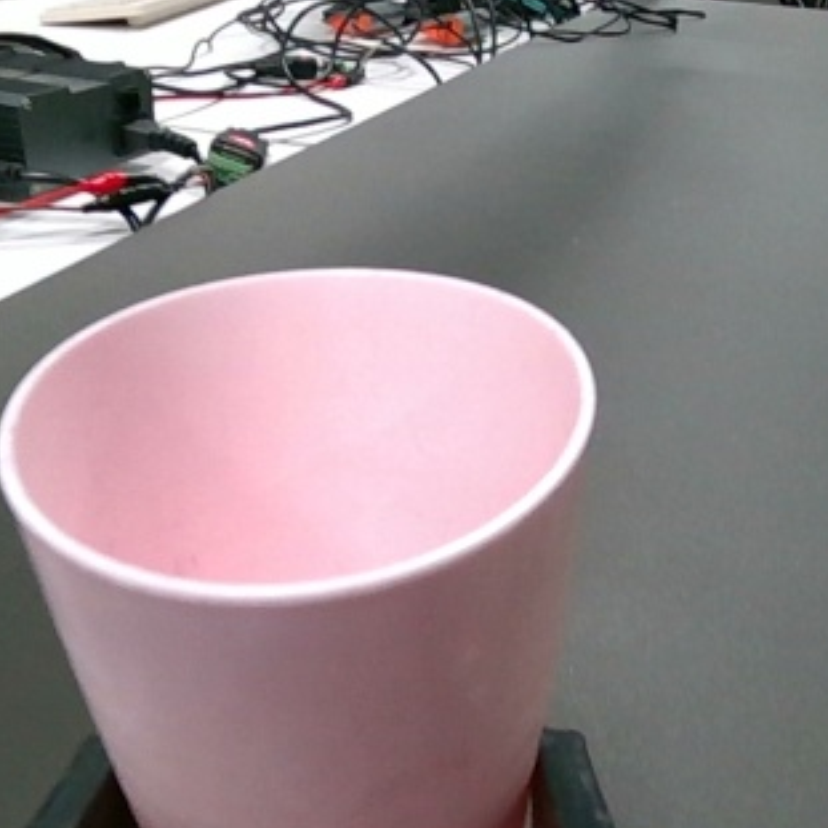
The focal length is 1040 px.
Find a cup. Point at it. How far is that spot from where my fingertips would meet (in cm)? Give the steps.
Where the fingertips would meet: at (337, 827), depth ~ 16.4 cm
Cup: at (291, 485), depth ~ 16.1 cm
Forward = object depth - fingertip depth = 16.1 - 16.4 = -0.3 cm
Right of the fingertips ~ -0.7 cm
Down from the fingertips ~ -5.5 cm
Total distance = sqrt(forward**2 + right**2 + down**2) = sqrt((-0.3)**2 + (-0.7)**2 + (-5.5)**2) = 5.6 cm
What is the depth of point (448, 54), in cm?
106.8
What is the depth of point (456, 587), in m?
0.098
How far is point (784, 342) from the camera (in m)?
0.437
